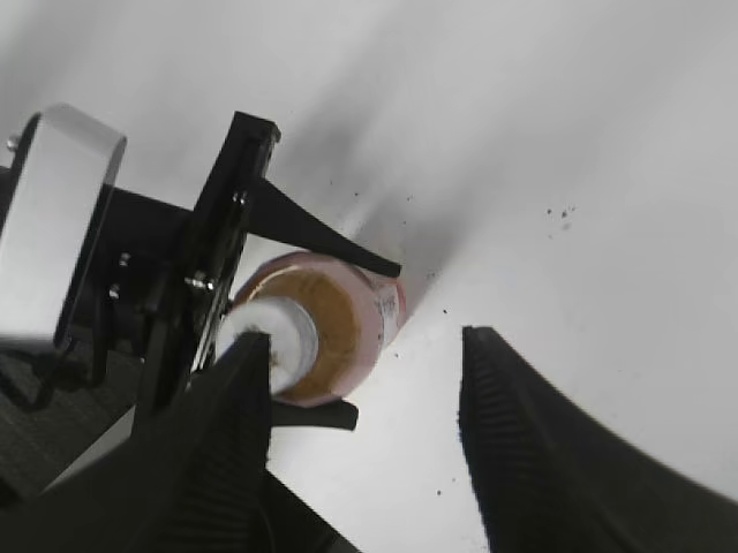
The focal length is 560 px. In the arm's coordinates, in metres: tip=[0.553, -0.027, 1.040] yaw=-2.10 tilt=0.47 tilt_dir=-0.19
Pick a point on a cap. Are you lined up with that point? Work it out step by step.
Cap: pixel (283, 328)
Going straight down, the gripper lands at: (423, 297)
Offset right in the image ≈ -0.033 m
Offset up in the image ≈ 0.004 m
Image right, in the arm's axes = (cos(yaw), sin(yaw)) = (cos(-2.10), sin(-2.10)) = (-0.505, -0.863)
Image up, in the arm's axes = (-sin(yaw), cos(yaw)) = (0.863, -0.505)
Move = offset right * image right + offset up * image up = -0.033 * (-0.505, -0.863) + 0.004 * (0.863, -0.505) = (0.020, 0.026) m
New position = tip + move = (0.553, -0.027) + (0.020, 0.026) = (0.573, -0.001) m
Length of the move = sqrt(0.020^2 + 0.026^2) = 0.033 m
Lined up (within 0.02 m)? 0.033 >= 0.02, so no
